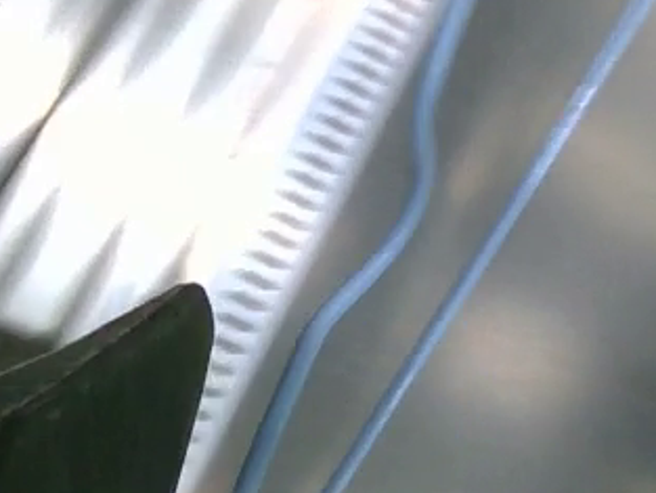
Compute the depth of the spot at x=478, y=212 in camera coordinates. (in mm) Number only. 456
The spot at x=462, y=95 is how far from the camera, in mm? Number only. 449
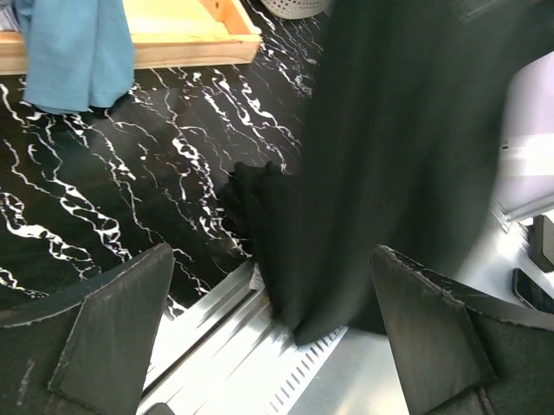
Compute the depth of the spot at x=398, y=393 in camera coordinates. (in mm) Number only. 482
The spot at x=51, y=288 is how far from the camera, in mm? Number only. 349
